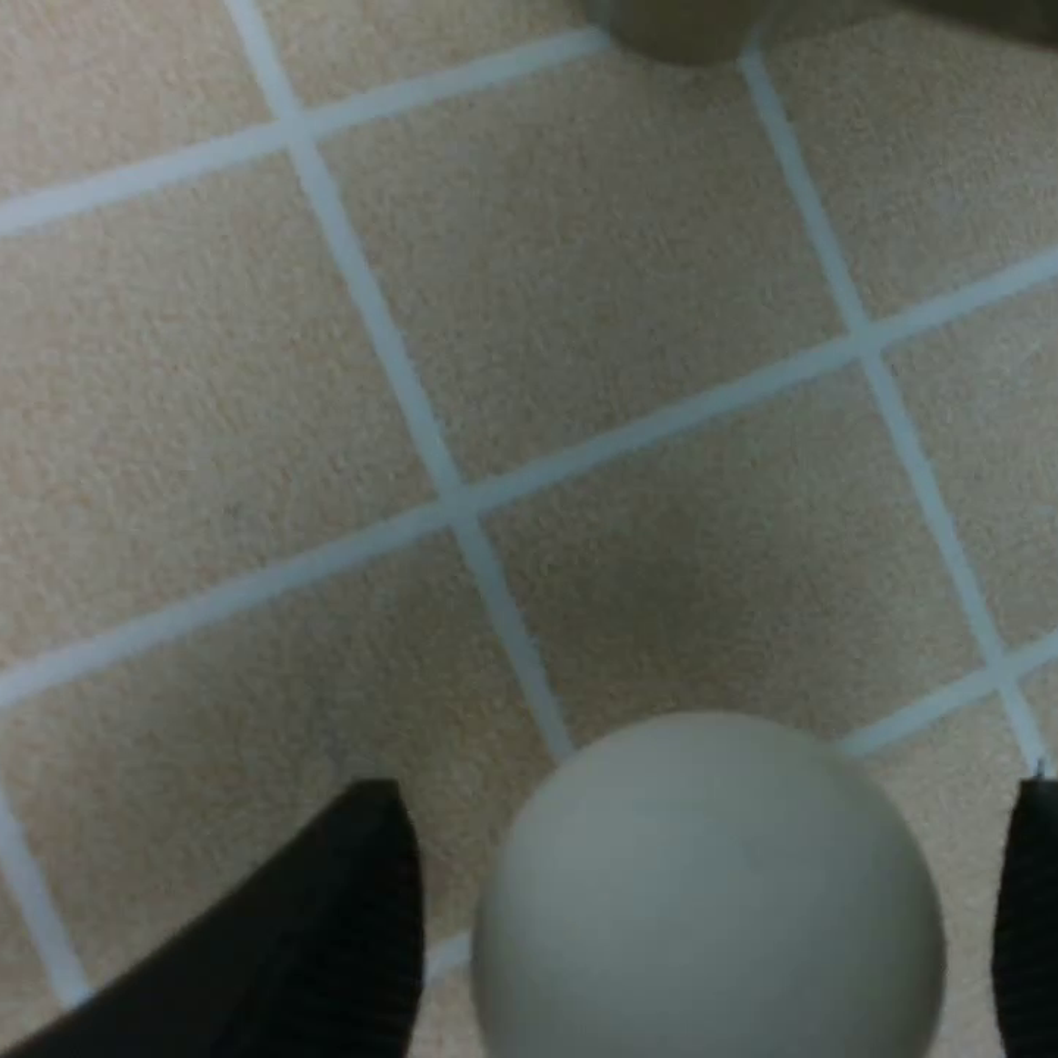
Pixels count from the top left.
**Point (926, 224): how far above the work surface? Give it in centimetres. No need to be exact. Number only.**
0

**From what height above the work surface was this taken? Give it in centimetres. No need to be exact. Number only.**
13

